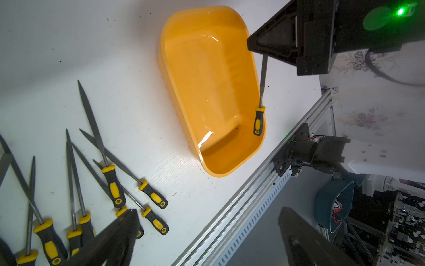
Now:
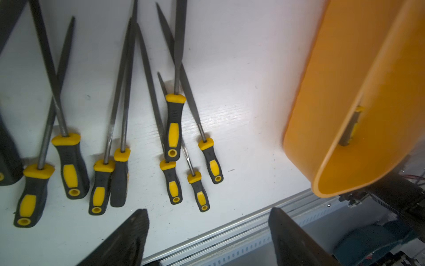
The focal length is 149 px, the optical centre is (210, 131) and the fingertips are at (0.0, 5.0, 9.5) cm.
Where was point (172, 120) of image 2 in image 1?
[110, 182]
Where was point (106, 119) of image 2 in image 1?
[68, 201]
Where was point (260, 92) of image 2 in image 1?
[166, 139]
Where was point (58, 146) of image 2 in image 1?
[38, 232]
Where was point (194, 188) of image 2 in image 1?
[149, 219]
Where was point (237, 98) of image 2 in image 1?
[152, 149]
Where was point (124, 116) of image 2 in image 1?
[78, 193]
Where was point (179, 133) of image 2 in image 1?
[118, 187]
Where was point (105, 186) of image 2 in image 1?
[79, 246]
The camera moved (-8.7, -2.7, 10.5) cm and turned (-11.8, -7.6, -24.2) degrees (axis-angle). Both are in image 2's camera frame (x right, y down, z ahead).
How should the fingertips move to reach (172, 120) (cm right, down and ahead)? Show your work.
Match in image 1: (110, 182)
Lens distortion: small
With the camera's turn undone = (110, 182) rotated by (11.8, 7.6, 24.2) degrees = (133, 111)
Disparity in x = 133 - 172 = -39 px
Pixels from centre = 133 - 210 = -77 px
Depth = (focal length * move right - pixels from centre * move ahead) / disparity = (149 * (-8.7) - (-77) * 10.5) / (-39) = (-1296.3 - (-808.5)) / (-39) = -487.8 / (-39) = 12.5 cm
Right of the camera = (x - centre x) * depth / focal length = (172 - 210) * 12.5 / 149 = -3.2 cm
Down from the camera = (y - centre y) * depth / focal length = (120 - 131) * 12.5 / 149 = -0.9 cm
From the fingertips = (right, down, depth) - fingertips = (-3.2, -0.9, 12.5) - (0.0, 5.0, 9.5) = (-3.2, -5.9, 3.0) cm
Between the fingers? no
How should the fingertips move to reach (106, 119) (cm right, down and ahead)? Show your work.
Match in image 1: (68, 201)
Lens distortion: small
With the camera's turn undone = (68, 201) rotated by (11.8, 7.6, 24.2) degrees = (97, 112)
Disparity in x = 97 - 106 = -9 px, too small to triangulate
Depth by eye ~ 12.8 cm
Right of the camera = (x - centre x) * depth / focal length = (106 - 210) * 12.8 / 149 = -8.9 cm
Down from the camera = (y - centre y) * depth / focal length = (119 - 131) * 12.8 / 149 = -1.0 cm
From the fingertips = (right, down, depth) - fingertips = (-8.9, -1.0, 12.8) - (0.0, 5.0, 9.5) = (-8.9, -6.0, 3.3) cm
Between the fingers? no
